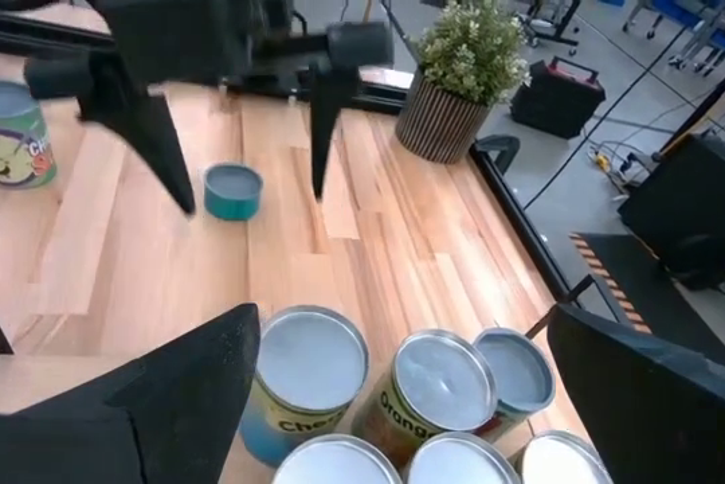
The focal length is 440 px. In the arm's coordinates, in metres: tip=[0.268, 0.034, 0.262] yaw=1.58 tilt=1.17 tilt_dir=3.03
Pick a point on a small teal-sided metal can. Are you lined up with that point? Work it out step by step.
Small teal-sided metal can: pixel (234, 182)
Where the gripper would land if lowered vertically: below the image
Gap right in the image ≈ -0.102 m
Gap up in the image ≈ 0.345 m
Image right, in the arm's axes = (cos(yaw), sin(yaw)) = (cos(1.58), sin(1.58)) = (-0.009, 1.000)
Image up, in the arm's axes = (-sin(yaw), cos(yaw)) = (-1.000, -0.009)
Move = gap right × image right + gap up × image up = -0.102 × (-0.009, 1.000) + 0.345 × (-1.000, -0.009) = (-0.344, -0.105) m
New position = tip + move = (0.268, 0.034) + (-0.344, -0.105) = (-0.076, -0.071) m
Length of the move = √((-0.344)² + (-0.105)²) = 0.360 m
Lined up (within 0.02 m)? 0.360 ≥ 0.02, so no
